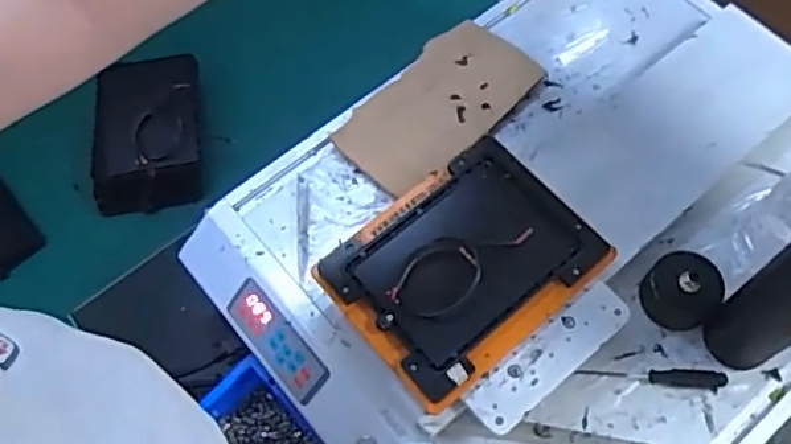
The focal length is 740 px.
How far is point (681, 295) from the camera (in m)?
0.58
